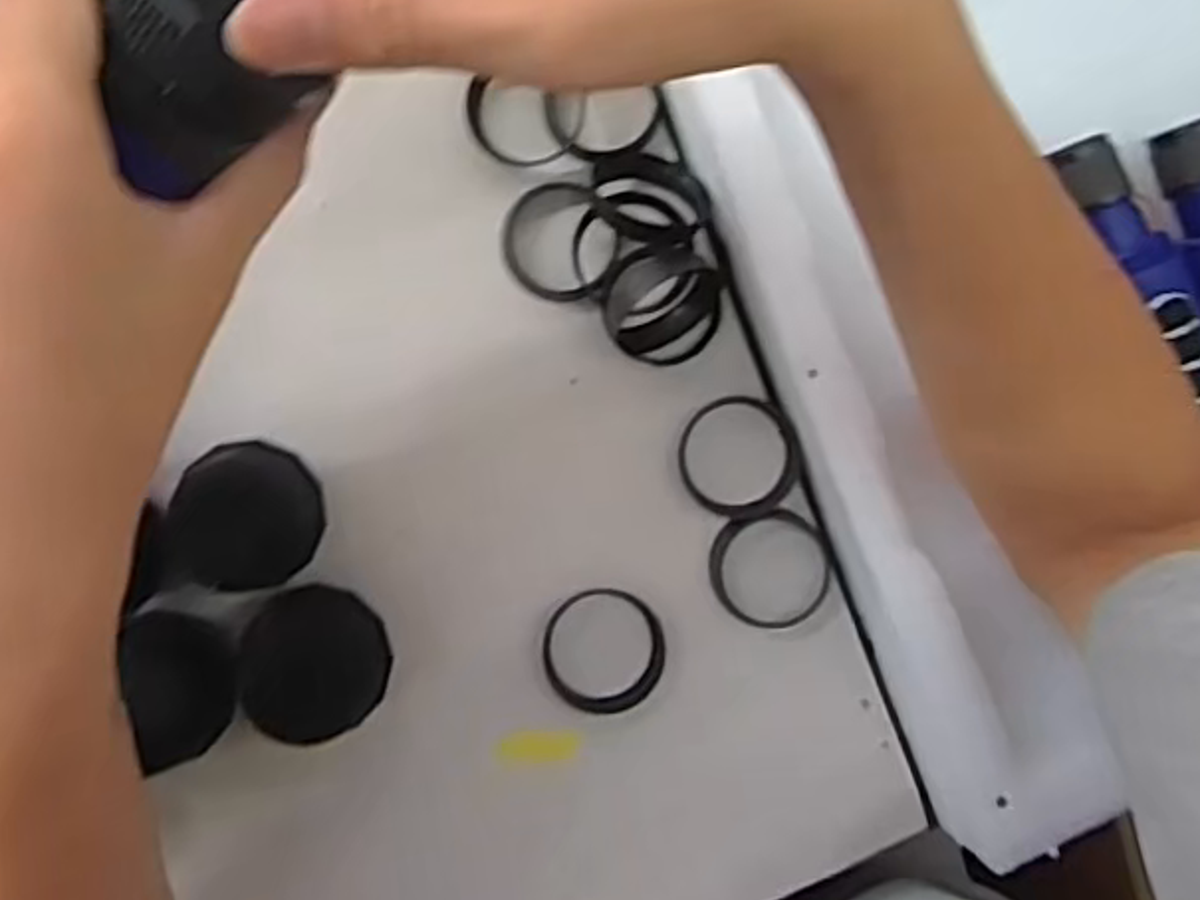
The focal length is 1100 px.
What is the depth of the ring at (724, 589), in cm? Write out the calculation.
Edges: (707, 569), (832, 569)
Real size ≈ 4.6 cm
Size in the image = 832 − 707 = 125 px
Distance = focal length × real size ÷ size in the image = 1100 × 4.6 ÷ 125 = 40.5 cm
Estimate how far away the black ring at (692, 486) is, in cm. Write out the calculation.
Edges: (736, 395), (736, 520)
Real size ≈ 4.6 cm
Size in the image = 520 − 395 = 125 px
Distance = focal length × real size ÷ size in the image = 1100 × 4.6 ÷ 125 = 40.5 cm
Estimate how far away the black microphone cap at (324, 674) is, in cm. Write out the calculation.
Edges: (312, 583), (312, 746)
Real size ≈ 5.4 cm
Size in the image = 746 − 583 = 163 px
Distance = focal length × real size ÷ size in the image = 1100 × 5.4 ÷ 163 = 36.4 cm
